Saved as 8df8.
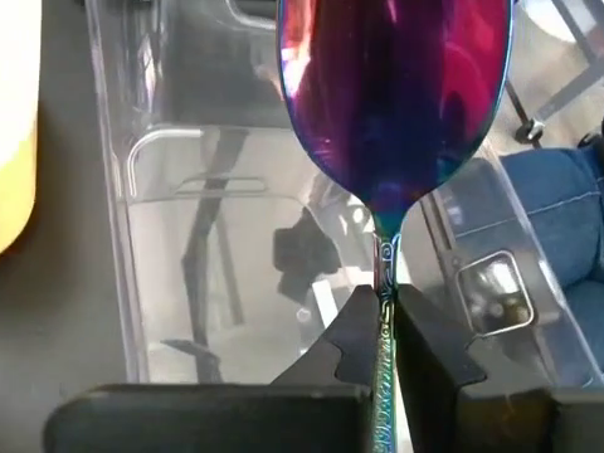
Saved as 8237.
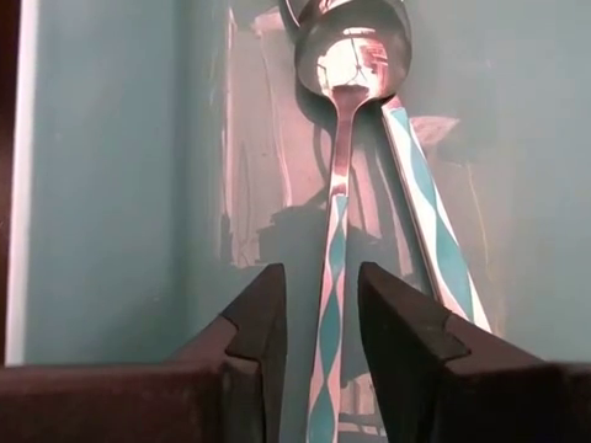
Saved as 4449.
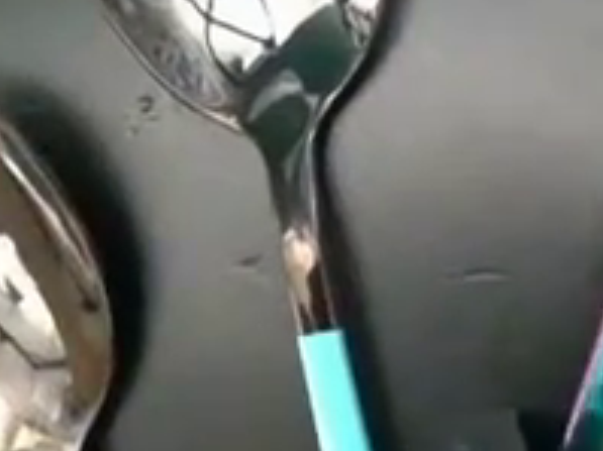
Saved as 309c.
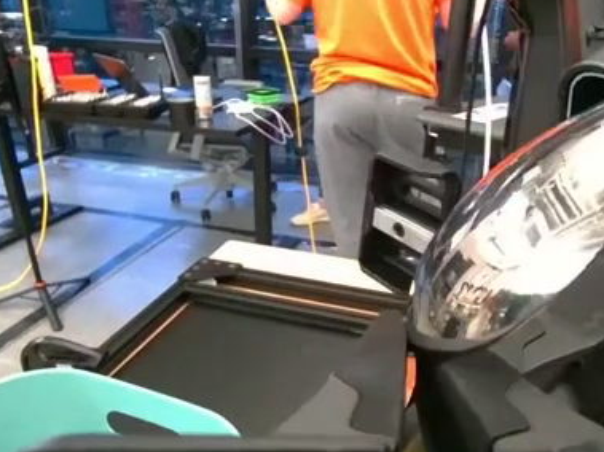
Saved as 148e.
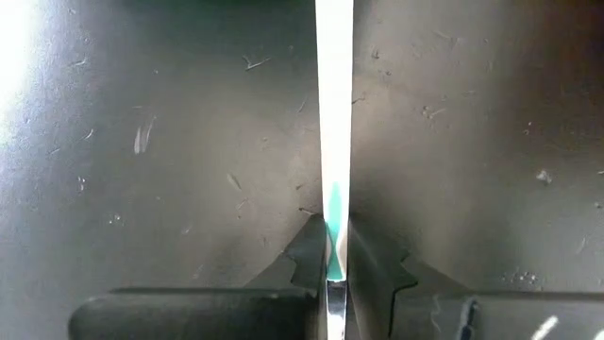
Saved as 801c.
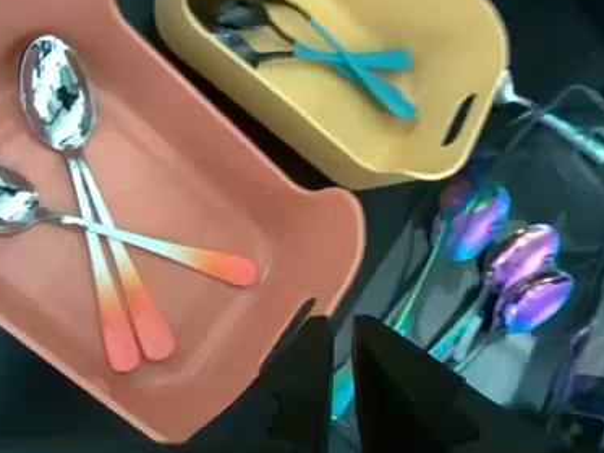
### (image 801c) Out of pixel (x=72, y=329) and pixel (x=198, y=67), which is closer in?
Pixel (x=72, y=329)

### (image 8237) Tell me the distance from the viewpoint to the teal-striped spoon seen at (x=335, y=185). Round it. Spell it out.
Thirteen centimetres

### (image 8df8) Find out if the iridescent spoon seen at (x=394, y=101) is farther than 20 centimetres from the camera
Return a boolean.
False

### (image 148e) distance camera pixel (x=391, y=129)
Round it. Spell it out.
Eleven centimetres

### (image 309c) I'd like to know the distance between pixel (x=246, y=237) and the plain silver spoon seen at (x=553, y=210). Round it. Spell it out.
Two hundred seventy-six centimetres

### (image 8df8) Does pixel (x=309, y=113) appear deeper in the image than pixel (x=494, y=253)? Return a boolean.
False

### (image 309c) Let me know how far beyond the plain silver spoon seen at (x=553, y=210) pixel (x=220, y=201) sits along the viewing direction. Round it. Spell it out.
Three hundred eighteen centimetres

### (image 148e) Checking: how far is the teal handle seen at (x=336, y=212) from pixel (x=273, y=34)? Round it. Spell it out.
Seven centimetres

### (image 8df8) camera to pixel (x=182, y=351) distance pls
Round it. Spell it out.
Eighteen centimetres

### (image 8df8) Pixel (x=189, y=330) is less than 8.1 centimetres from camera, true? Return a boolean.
False

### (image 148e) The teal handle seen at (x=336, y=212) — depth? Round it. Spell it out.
Eleven centimetres

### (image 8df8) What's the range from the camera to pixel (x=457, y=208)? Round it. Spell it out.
Twenty-seven centimetres

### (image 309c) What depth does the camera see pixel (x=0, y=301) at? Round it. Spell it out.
Two hundred twenty-seven centimetres

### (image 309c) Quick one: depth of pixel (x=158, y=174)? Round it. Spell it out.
Three hundred seventy-six centimetres

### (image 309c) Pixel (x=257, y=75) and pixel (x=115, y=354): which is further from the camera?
Pixel (x=257, y=75)

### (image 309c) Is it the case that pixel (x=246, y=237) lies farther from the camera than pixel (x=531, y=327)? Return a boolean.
True

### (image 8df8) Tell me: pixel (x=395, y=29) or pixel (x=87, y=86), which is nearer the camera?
Pixel (x=395, y=29)

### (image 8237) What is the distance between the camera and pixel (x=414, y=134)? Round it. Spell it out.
Thirteen centimetres

